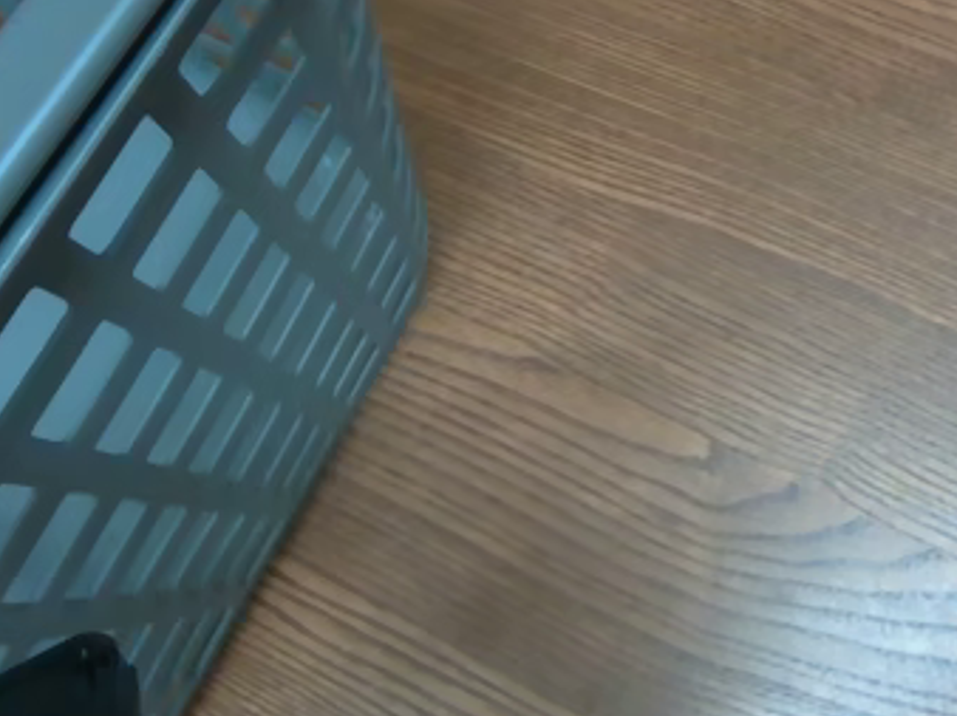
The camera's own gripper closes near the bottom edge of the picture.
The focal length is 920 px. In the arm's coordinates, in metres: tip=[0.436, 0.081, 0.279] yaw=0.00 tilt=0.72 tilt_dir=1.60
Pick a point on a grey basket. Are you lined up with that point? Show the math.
Grey basket: at (52, 374)
Spot straight below the gripper: (625, 636)
Gap right in the picture ≈ -0.103 m
Gap up in the picture ≈ 0.048 m
Picture right, in the arm's axes = (cos(yaw), sin(yaw)) = (cos(0.00), sin(0.00)) = (1.000, 0.000)
Picture up, in the arm's axes = (-sin(yaw), cos(yaw)) = (0.000, 1.000)
Move = gap right × picture right + gap up × picture up = -0.103 × (1.000, 0.000) + 0.048 × (0.000, 1.000) = (-0.103, 0.048) m
Target = tip + move = (0.436, 0.081) + (-0.103, 0.048) = (0.333, 0.129) m
Length of the move = √((-0.103)² + 0.048²) = 0.114 m
Lined up (within 0.02 m)? 0.114 ≥ 0.02, so no
